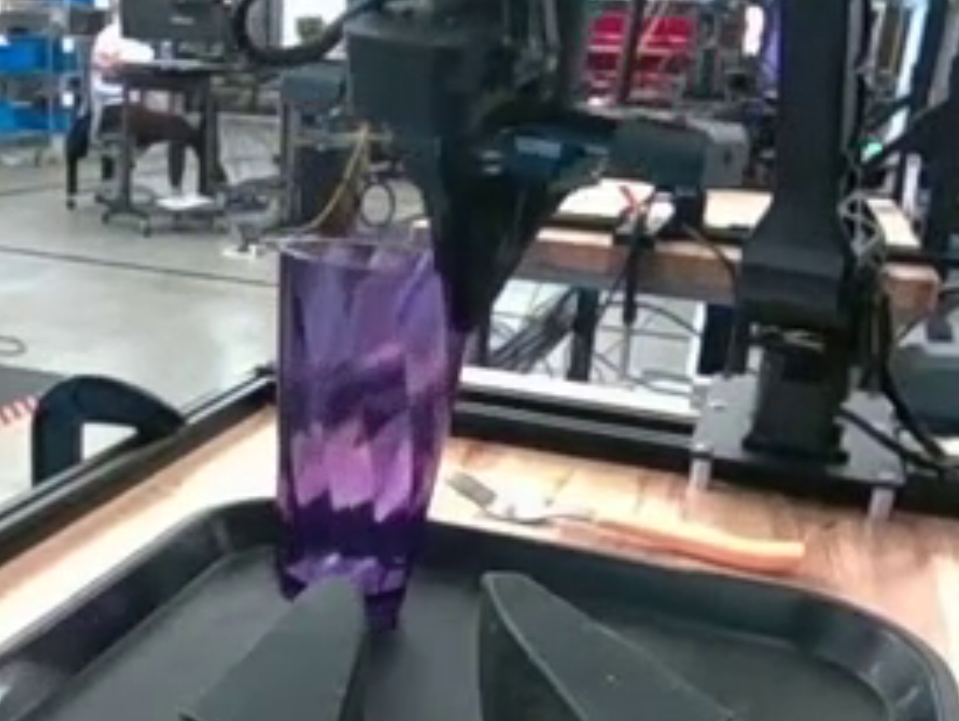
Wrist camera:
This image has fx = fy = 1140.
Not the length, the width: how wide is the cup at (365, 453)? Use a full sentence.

The physical width of the cup at (365, 453) comes out to 7.5 centimetres.

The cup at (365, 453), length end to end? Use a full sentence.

The estimate for the length of the cup at (365, 453) is 16.8 centimetres.

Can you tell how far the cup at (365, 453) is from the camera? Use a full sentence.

The cup at (365, 453) appears at a camera distance of 49.0 centimetres.

